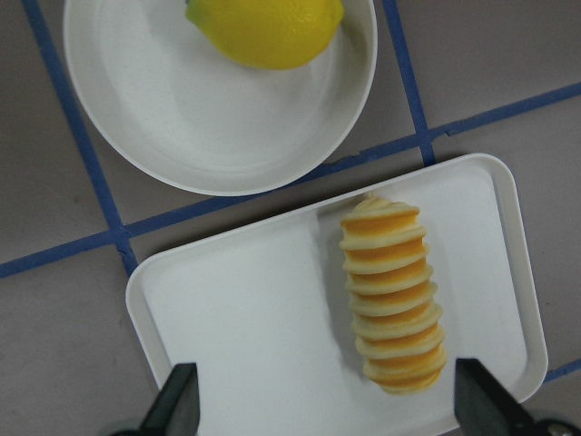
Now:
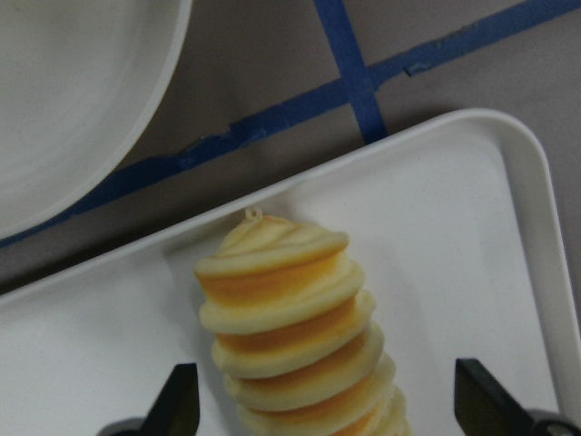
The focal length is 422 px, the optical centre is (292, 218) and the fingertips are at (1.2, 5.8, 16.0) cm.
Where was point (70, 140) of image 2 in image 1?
[287, 151]
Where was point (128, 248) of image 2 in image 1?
[305, 208]
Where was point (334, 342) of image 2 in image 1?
[413, 258]
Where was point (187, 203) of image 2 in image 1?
[333, 189]
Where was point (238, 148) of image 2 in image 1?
[362, 163]
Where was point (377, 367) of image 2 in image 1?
[429, 280]
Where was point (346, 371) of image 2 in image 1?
[417, 275]
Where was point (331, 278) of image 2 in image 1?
[413, 226]
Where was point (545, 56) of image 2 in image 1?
[513, 132]
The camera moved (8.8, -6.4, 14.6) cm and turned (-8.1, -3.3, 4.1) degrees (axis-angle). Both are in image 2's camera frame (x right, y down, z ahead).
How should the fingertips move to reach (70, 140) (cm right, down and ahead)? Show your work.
In image 1: (287, 151)
Lens distortion: small
With the camera's turn undone = (287, 151) rotated by (8.1, 3.3, -4.1) degrees = (304, 88)
Disparity in x = 304 - 70 = 234 px
Pixels from centre = 304 - 292 = 12 px
Depth = (focal length × move right - pixels from centre × move ahead) / disparity = (422 × 8.8 - 12 × 14.6) / 234 = (3713.6 - 175.2) / 234 = 3538.4 / 234 = 15.1 cm
Right of the camera = (x - centre x) × depth / focal length = (70 - 292) × 15.1 / 422 = -7.9 cm
Down from the camera = (y - centre y) × depth / focal length = (140 - 218) × 15.1 / 422 = -2.8 cm
Offset = (right, down, depth) - fingertips = (-7.9, -2.8, 15.1) - (1.2, 5.8, 16.0) = (-9.1, -8.6, -0.9) cm
Is that point where the fingertips would close? no
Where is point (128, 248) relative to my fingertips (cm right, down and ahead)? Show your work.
In image 1: (305, 208)
Lens distortion: small
With the camera's turn undone = (305, 208) rotated by (8.1, 3.3, -4.1) degrees = (327, 146)
Disparity in x = 327 - 128 = 199 px
Pixels from centre = 327 - 292 = 35 px
Depth = (focal length × move right - pixels from centre × move ahead) / disparity = (422 × 8.8 - 35 × 14.6) / 199 = (3713.6 - 511) / 199 = 3202.6 / 199 = 16.1 cm
Right of the camera = (x - centre x) × depth / focal length = (128 - 292) × 16.1 / 422 = -6.3 cm
Down from the camera = (y - centre y) × depth / focal length = (248 - 218) × 16.1 / 422 = 1.1 cm
Offset = (right, down, depth) - fingertips = (-6.3, 1.1, 16.1) - (1.2, 5.8, 16.0) = (-7.5, -4.7, 0.1) cm
Is that point where the fingertips would close? no
